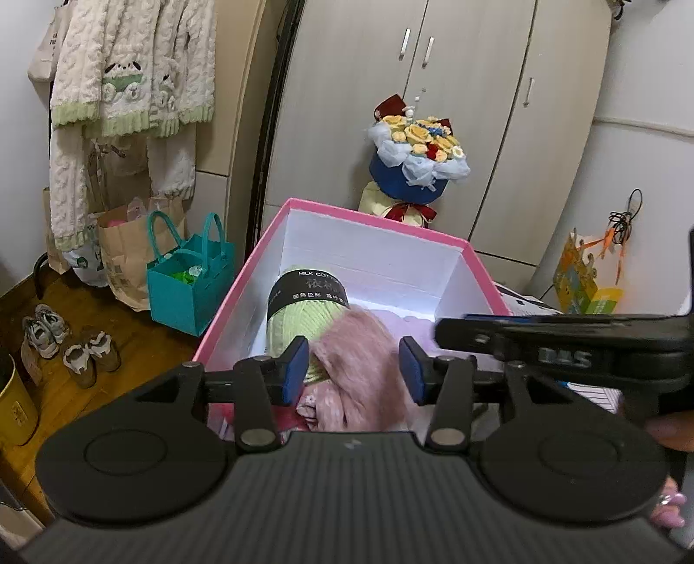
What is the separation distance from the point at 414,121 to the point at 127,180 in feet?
3.602

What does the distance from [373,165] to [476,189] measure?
0.420 metres

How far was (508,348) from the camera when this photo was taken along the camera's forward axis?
0.126 metres

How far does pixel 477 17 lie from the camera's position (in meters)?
0.717

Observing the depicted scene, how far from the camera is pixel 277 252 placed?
327mm

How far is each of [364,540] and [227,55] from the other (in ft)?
3.930

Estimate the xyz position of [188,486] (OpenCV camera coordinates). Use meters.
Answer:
(-0.029, 0.039, 0.042)

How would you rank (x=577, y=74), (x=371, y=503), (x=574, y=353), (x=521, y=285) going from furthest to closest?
(x=521, y=285) → (x=577, y=74) → (x=574, y=353) → (x=371, y=503)

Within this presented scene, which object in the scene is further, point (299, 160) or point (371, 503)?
point (299, 160)

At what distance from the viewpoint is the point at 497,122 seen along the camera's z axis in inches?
34.91

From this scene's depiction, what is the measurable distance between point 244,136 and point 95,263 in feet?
2.349

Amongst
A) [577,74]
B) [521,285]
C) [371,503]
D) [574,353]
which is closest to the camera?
[371,503]

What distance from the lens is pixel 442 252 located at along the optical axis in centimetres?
35.4

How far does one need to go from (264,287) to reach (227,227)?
1008 mm

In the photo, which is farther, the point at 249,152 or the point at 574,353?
the point at 249,152

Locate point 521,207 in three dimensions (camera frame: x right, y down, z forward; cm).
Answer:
(60.8, -21.1, 102.4)

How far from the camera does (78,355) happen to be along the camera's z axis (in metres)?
0.774

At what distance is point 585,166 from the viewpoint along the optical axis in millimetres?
936

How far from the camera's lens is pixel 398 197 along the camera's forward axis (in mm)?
776

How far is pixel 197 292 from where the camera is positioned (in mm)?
837

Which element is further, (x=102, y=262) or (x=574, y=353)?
(x=102, y=262)

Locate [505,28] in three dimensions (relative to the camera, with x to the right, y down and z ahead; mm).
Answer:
(492, -754, 725)

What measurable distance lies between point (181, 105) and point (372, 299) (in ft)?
2.830
